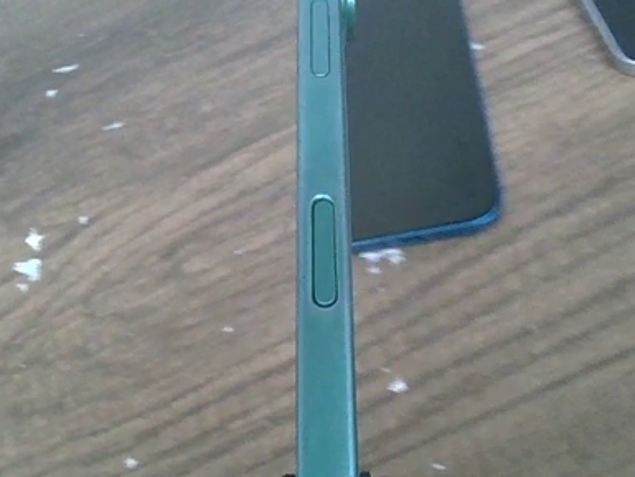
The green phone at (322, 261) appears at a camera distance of 9.2 cm.
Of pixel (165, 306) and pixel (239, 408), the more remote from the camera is pixel (165, 306).
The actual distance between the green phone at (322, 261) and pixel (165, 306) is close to 18.4 cm.
